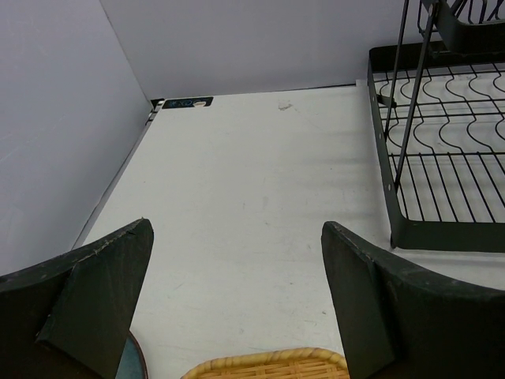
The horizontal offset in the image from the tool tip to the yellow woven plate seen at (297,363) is 2.0 in to the right.
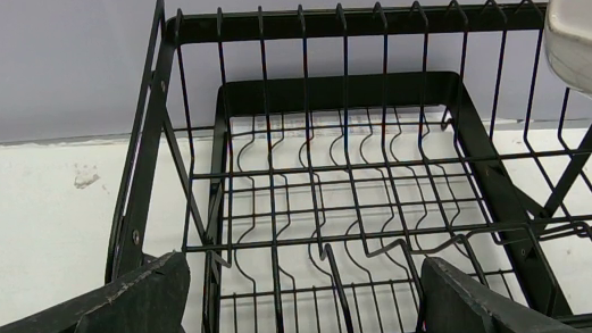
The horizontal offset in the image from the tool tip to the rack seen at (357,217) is 1.8 in to the right.
